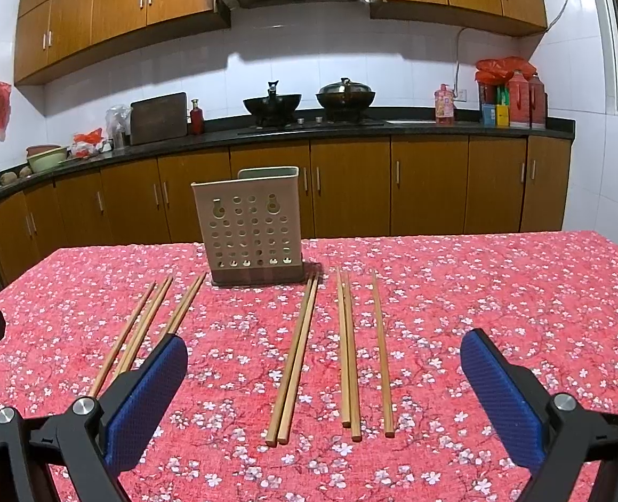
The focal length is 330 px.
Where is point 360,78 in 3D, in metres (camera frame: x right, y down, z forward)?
(0.311, -1.075, 1.835)

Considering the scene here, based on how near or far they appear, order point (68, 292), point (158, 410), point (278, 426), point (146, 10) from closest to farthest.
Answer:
point (158, 410)
point (278, 426)
point (68, 292)
point (146, 10)

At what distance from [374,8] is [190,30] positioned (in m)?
1.138

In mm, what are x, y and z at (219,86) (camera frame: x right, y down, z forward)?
(-576, -1036, 1850)

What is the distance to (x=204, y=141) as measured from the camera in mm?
1500

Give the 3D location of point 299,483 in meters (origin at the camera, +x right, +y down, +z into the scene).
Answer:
(-0.008, 0.157, 0.182)

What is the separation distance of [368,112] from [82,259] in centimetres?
182.6

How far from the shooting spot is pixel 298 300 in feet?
1.313

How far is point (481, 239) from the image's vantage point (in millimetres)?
539

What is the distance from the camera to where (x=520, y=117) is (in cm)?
155.9

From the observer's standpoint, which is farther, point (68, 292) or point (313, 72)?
point (313, 72)

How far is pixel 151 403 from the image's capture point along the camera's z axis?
8.2 cm

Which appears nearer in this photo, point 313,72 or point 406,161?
point 406,161

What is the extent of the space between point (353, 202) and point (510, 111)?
119.1 centimetres

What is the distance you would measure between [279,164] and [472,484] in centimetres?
147.4

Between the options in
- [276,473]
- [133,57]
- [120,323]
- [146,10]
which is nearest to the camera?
[276,473]

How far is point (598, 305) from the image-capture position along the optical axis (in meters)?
0.303

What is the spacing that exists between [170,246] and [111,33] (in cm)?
173.6

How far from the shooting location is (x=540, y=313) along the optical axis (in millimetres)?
316

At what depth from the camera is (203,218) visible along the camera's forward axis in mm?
405

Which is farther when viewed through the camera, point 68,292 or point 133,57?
point 133,57

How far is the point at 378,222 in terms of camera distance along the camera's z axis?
5.318 ft

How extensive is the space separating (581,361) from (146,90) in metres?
2.428
